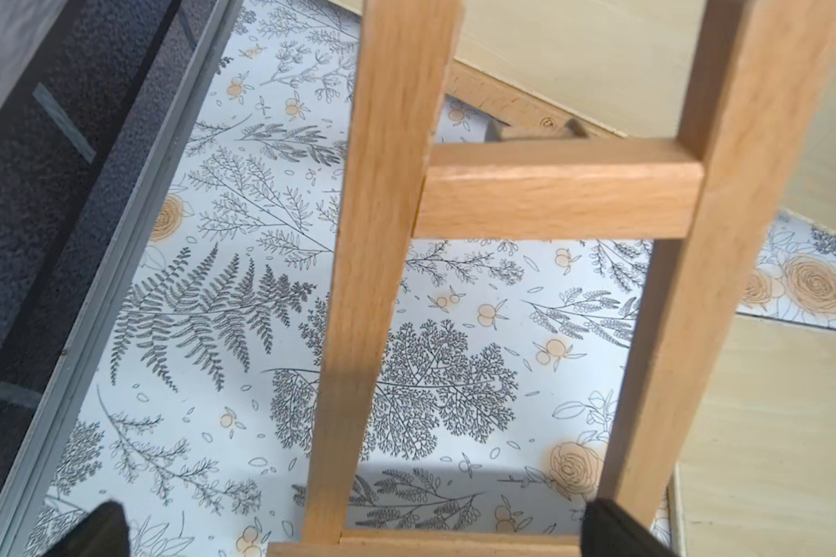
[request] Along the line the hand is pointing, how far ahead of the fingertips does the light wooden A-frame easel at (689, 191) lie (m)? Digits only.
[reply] 0.036
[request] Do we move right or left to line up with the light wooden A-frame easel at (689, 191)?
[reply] right
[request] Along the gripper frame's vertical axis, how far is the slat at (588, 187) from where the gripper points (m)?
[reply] 0.054 up
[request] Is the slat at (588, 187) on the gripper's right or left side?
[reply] right
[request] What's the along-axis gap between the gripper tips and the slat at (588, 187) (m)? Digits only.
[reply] 0.037
